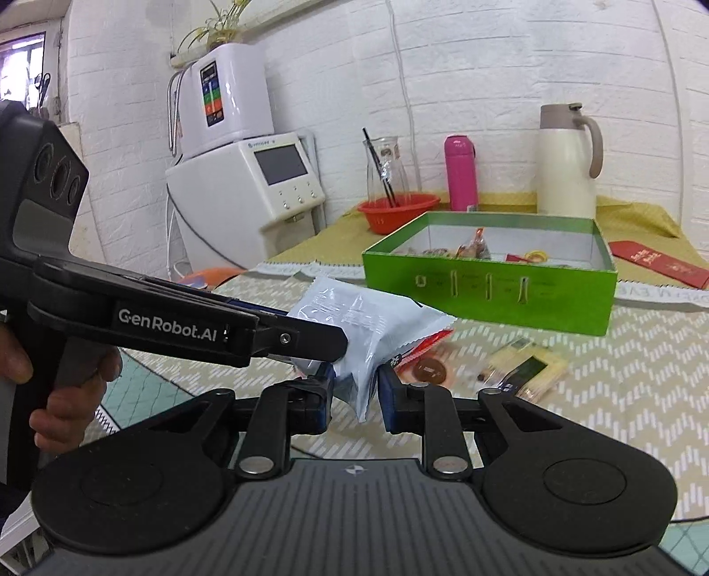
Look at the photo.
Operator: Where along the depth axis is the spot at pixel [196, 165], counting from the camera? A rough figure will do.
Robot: Approximately 80 centimetres
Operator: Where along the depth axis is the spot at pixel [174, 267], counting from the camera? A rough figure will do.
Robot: Approximately 101 centimetres
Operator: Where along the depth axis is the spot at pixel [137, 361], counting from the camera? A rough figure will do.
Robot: Approximately 36 centimetres
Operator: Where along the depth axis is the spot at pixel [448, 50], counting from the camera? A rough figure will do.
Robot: Approximately 59 centimetres
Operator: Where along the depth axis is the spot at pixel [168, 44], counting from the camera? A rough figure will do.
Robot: Approximately 83 centimetres
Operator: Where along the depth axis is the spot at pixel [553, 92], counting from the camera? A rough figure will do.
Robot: Approximately 52 centimetres
